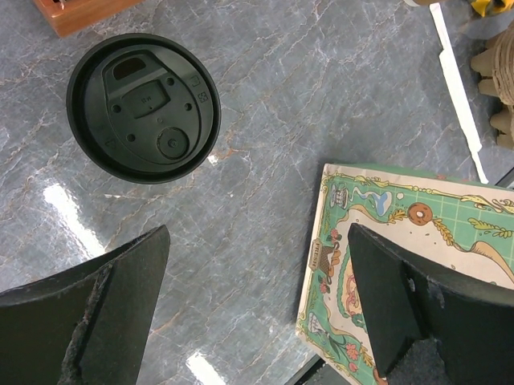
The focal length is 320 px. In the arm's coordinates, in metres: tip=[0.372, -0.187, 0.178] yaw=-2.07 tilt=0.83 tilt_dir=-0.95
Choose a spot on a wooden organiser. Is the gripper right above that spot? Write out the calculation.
Wooden organiser: at (79, 14)
Going straight down, the gripper lands at: (183, 189)
Gap right in the image ≈ -0.074 m
Gap up in the image ≈ 0.129 m
Image right, in the arm's axes = (cos(yaw), sin(yaw)) = (cos(-2.07), sin(-2.07)) = (-0.479, -0.878)
Image up, in the arm's axes = (-sin(yaw), cos(yaw)) = (0.878, -0.479)
Move = gap right × image right + gap up × image up = -0.074 × (-0.479, -0.878) + 0.129 × (0.878, -0.479) = (0.149, 0.003) m
New position = tip + move = (0.372, -0.187) + (0.149, 0.003) = (0.521, -0.184) m
Length of the move = √(0.149² + 0.003²) = 0.149 m
Lined up (within 0.02 m)? 0.149 ≥ 0.02, so no
